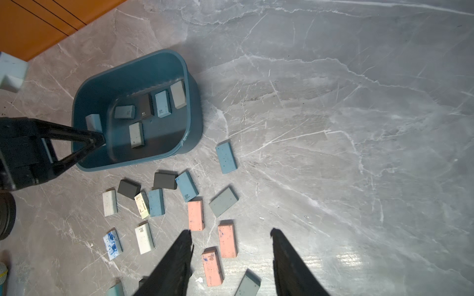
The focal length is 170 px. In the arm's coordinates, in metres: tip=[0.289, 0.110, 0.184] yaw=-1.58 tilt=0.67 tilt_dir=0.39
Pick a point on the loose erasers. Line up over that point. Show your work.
Loose erasers: pixel (196, 215)
Going straight down, the gripper lands at: (265, 196)
Error right in the picture ≈ -0.114 m
Error up in the picture ≈ -0.033 m
Picture right, in the arm's axes = (cos(yaw), sin(yaw)) = (cos(-1.58), sin(-1.58)) = (-0.009, -1.000)
Picture up, in the arm's axes = (-sin(yaw), cos(yaw)) = (1.000, -0.009)
Move = error right × picture right + error up × picture up = -0.114 × (-0.009, -1.000) + (-0.033) × (1.000, -0.009) = (-0.032, 0.114) m
Target = tip + move = (0.289, 0.110) + (-0.032, 0.114) = (0.257, 0.224) m
Length of the move = √((-0.032)² + 0.114²) = 0.118 m
Lined up before moving (within 0.02 m)? 0.118 ≥ 0.02, so no
